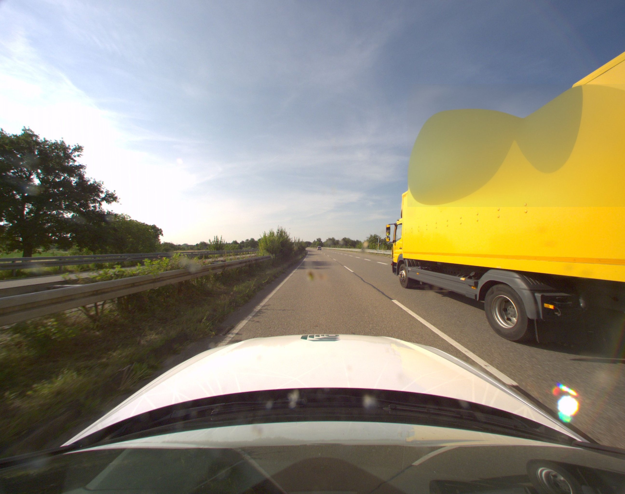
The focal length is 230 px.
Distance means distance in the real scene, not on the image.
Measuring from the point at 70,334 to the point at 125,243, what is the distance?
117ft

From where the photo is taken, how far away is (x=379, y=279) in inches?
409

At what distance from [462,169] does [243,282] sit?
24.4 ft

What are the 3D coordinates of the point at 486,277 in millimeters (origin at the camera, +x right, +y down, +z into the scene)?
(3878, 711, 5346)

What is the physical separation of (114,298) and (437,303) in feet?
23.2

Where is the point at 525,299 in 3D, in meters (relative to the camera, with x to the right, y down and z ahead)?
(3.11, 0.79, 3.48)

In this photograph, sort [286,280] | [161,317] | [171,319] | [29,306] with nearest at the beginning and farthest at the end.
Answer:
[29,306] < [171,319] < [161,317] < [286,280]

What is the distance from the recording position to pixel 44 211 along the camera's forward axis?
28.5 m

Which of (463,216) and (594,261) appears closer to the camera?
(594,261)

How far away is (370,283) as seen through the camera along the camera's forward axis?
922 cm

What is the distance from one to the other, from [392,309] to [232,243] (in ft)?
168

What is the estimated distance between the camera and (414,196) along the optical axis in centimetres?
728

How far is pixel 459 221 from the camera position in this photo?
486cm

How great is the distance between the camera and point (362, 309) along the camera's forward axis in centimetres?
549

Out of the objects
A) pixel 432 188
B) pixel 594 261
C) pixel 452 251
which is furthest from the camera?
pixel 432 188

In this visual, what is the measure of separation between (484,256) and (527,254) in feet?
3.10

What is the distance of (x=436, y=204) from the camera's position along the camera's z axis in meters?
5.86

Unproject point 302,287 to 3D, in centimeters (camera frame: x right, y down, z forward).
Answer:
(-54, 156, 876)

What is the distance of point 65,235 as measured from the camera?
24.9 metres

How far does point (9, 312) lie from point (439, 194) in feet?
24.0

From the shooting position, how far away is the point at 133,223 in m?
55.9

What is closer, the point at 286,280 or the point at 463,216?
the point at 463,216

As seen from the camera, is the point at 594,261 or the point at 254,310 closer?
the point at 594,261
